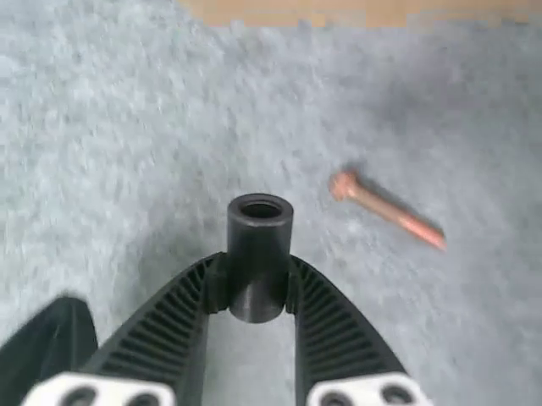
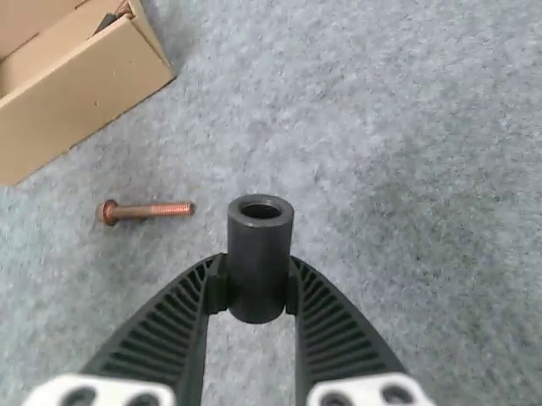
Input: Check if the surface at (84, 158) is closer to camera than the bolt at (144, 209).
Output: No.
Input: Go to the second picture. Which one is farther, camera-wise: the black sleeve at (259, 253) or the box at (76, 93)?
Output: box
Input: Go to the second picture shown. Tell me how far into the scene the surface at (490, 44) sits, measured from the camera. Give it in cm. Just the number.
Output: 26.2
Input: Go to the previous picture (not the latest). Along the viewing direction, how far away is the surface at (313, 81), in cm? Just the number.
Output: 22.2
